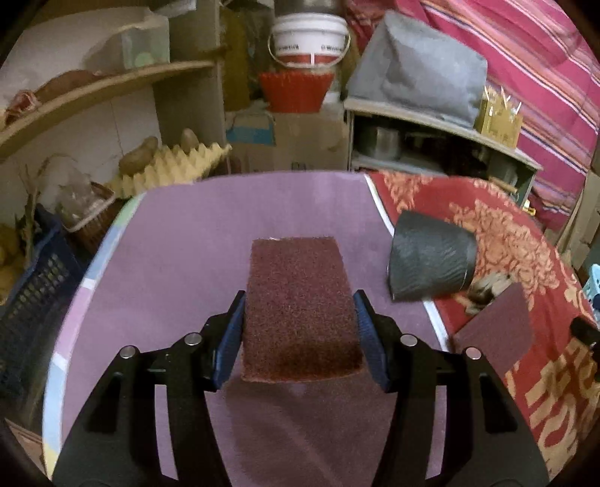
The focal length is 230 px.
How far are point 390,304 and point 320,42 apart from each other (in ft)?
2.785

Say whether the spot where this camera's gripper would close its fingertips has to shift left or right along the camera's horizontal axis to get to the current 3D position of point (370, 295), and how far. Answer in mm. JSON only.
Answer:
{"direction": "right", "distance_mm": 60}

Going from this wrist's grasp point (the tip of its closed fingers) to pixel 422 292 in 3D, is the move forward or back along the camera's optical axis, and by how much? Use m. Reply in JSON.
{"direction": "forward", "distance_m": 0.036}

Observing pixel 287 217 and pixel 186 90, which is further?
pixel 186 90

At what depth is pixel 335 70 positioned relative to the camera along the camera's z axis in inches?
27.20

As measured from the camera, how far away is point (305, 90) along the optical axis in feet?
1.843

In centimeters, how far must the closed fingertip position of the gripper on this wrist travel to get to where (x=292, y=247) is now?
3.0

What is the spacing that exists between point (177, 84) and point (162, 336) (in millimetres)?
701

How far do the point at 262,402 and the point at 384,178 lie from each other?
314 millimetres

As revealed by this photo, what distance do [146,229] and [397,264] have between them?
0.283 m

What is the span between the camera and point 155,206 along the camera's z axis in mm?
283

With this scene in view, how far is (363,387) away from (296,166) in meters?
0.593

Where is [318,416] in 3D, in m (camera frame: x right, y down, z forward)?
(0.012, 0.112, 0.113)

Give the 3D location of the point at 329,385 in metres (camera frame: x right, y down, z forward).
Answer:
(0.020, 0.097, 0.129)

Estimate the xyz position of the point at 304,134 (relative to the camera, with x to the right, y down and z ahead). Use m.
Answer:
(0.012, -0.276, 0.571)

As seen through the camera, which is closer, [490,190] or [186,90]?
[490,190]

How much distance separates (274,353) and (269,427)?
0.068m

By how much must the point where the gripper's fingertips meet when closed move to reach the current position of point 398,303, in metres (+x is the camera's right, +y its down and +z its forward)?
(0.083, 0.020, 0.047)

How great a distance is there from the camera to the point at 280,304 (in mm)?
109

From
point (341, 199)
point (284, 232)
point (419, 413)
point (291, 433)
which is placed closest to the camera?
point (419, 413)

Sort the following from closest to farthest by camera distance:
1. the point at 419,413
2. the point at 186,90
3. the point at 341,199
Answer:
the point at 419,413 < the point at 341,199 < the point at 186,90

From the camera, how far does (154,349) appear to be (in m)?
0.140

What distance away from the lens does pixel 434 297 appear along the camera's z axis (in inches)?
6.86

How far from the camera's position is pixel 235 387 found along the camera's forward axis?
5.00 inches

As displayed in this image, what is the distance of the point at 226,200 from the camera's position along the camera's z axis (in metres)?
0.285

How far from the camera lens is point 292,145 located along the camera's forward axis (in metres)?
0.599

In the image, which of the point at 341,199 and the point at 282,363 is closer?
the point at 282,363
